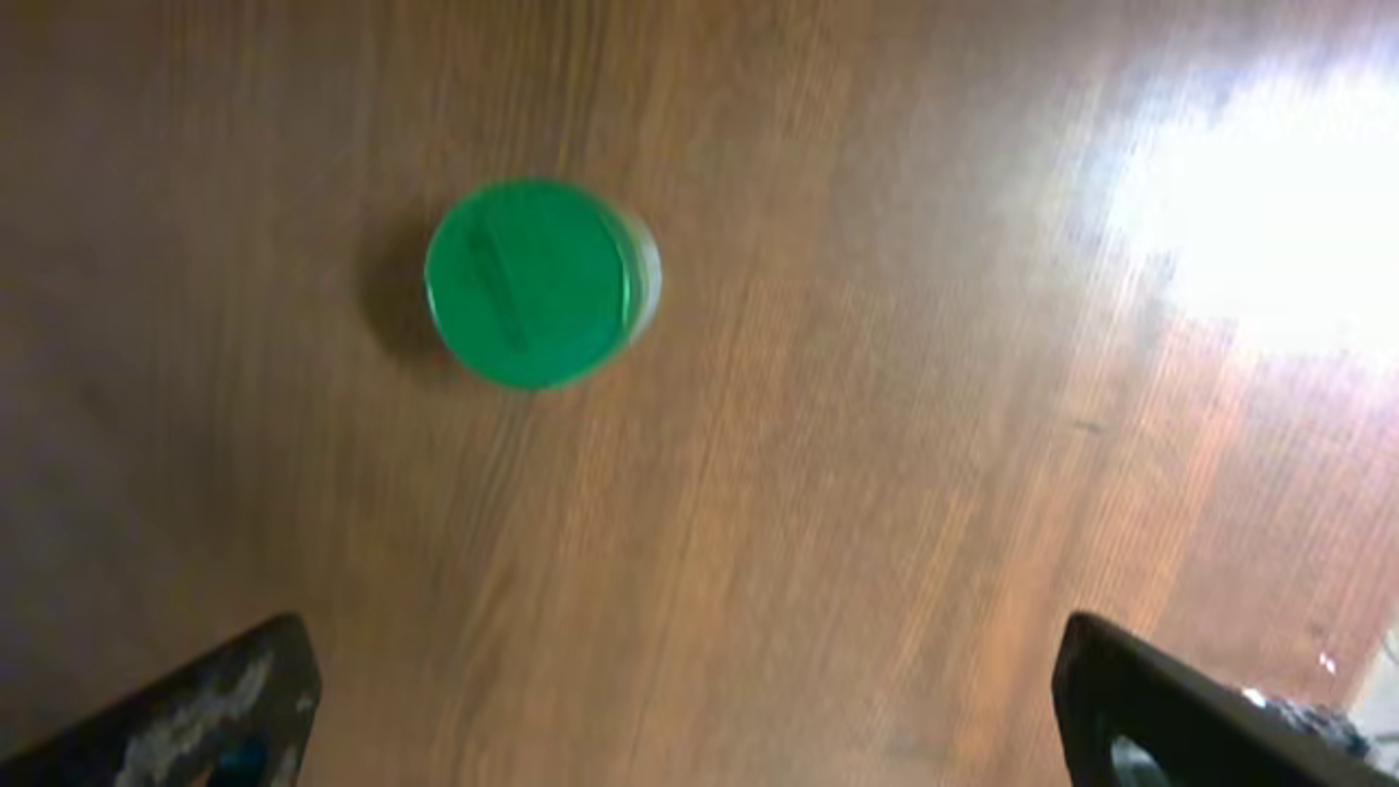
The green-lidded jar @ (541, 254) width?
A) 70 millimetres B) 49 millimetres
A
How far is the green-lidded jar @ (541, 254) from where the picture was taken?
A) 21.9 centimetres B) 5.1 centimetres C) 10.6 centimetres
A
